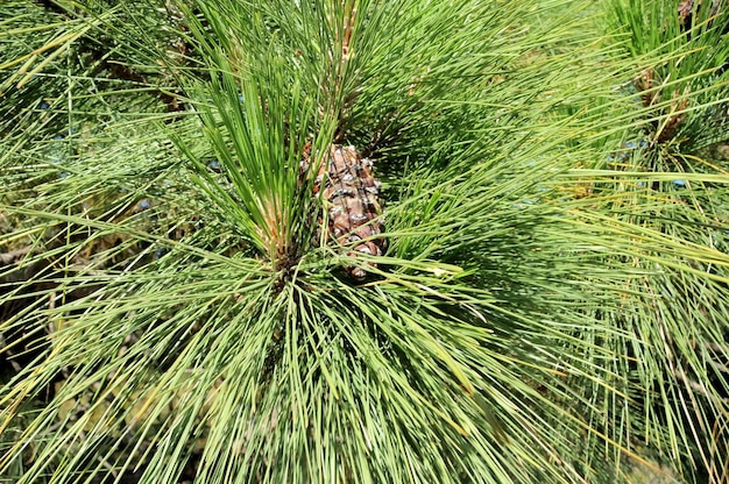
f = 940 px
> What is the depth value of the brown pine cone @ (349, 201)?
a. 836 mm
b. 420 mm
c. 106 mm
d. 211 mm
a. 836 mm
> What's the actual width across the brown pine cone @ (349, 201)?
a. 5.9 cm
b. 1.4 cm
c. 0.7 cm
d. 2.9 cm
a. 5.9 cm
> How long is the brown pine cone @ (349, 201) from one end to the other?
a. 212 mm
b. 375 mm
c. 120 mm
c. 120 mm
